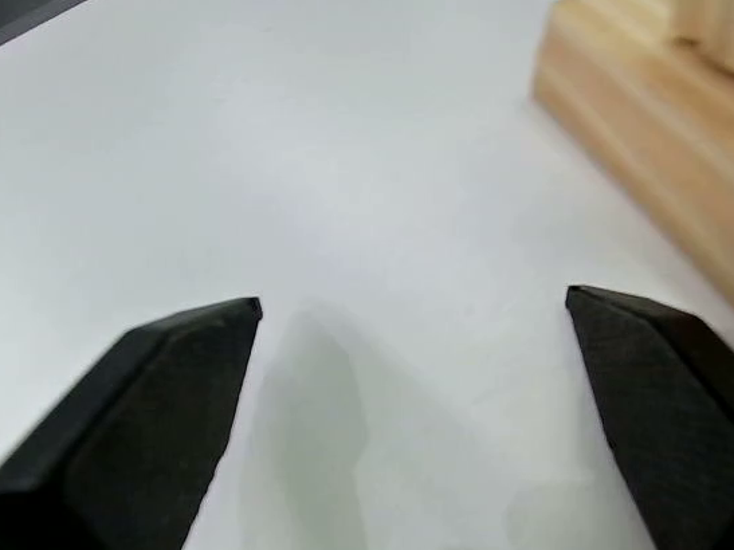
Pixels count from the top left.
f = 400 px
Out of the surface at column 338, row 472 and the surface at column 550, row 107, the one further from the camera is the surface at column 550, row 107.
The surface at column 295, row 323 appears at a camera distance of 11.5 centimeters.
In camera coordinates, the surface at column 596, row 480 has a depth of 8.0 centimeters.
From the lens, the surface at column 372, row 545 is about 8.2 centimeters away.
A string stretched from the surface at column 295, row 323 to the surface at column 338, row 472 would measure 4.2 centimeters.
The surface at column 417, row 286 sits 11.3 centimeters from the camera.
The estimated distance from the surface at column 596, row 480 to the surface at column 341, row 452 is 5.5 centimeters.
